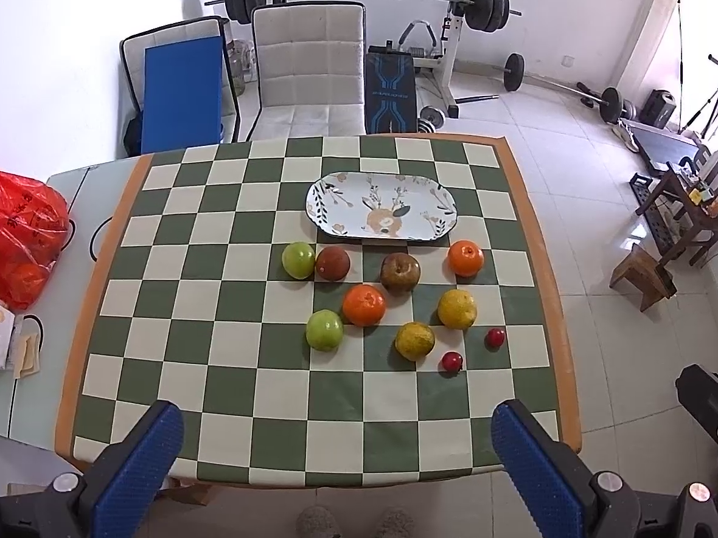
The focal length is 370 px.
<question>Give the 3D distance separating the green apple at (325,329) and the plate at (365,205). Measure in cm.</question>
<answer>26.7 centimeters</answer>
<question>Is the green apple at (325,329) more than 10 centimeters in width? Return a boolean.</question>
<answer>False</answer>
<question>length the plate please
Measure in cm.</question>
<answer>27.5 centimeters</answer>
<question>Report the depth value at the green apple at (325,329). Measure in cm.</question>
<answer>52.5 centimeters</answer>
